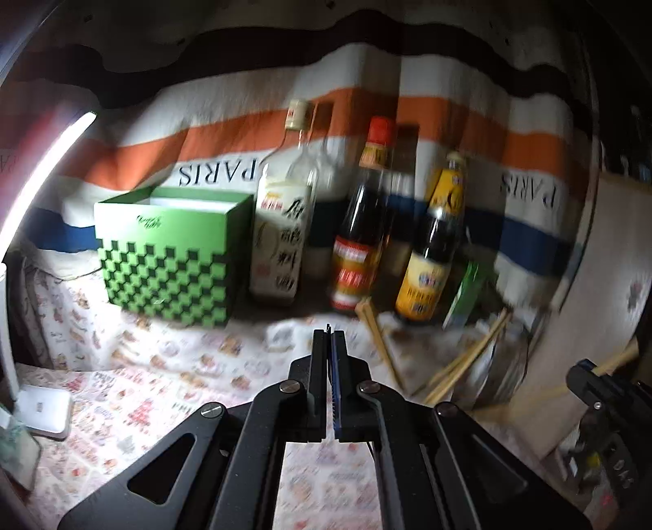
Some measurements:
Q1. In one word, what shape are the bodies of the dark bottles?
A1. cylindrical

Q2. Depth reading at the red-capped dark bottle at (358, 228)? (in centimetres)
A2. 29.2 cm

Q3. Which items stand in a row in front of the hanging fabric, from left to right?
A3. green box, clear bottle, two dark bottles

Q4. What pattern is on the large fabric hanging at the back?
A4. wavy horizontal coloured stripes with lettering

